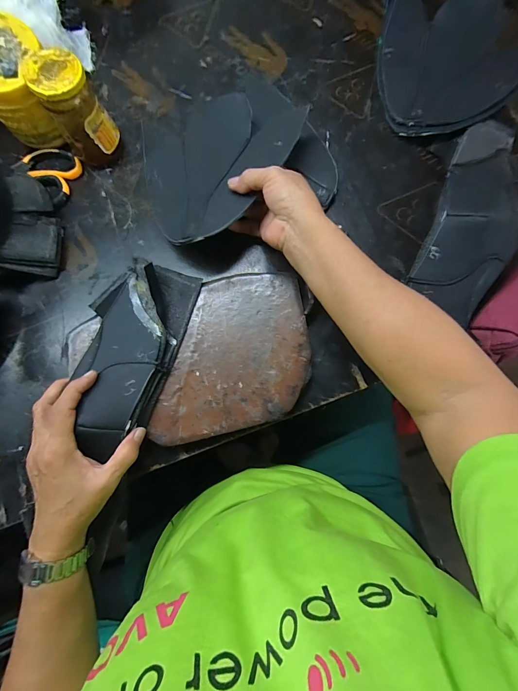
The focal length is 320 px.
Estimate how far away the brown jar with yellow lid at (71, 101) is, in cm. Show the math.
Edge pixels: (40, 50), (108, 165)
Physical size ~ 15.9 cm
Apparent size = sqrt((108 - 40)**2 + (165 - 50)**2) = 134 px
Distance from the camera = focal length * physical size / apparent size = 320 * 15.9 / 134 = 38.0 cm
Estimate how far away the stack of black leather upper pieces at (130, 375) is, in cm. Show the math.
Edge pixels: (160, 266), (90, 458)
Physical size ~ 21.8 cm
Apparent size = sqrt((160 - 90)**2 + (458 - 266)**2) = 204 px
Distance from the camera = focal length * physical size / apparent size = 320 * 21.8 / 204 = 34.2 cm
